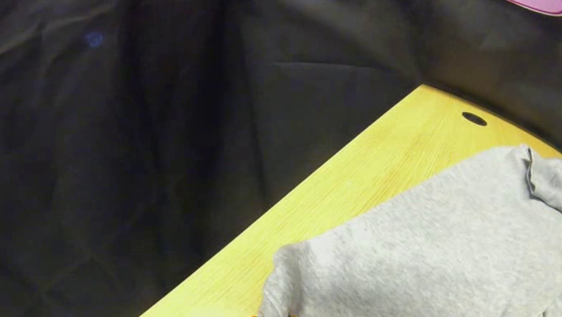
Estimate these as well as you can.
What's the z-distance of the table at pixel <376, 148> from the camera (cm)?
29.6 cm

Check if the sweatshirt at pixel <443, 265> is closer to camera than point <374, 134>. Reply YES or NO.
YES

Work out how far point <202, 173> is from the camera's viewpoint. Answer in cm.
56.8 cm

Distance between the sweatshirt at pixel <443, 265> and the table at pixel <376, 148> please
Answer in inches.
7.1 in

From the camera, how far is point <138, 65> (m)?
0.329 m

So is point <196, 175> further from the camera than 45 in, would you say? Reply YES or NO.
NO

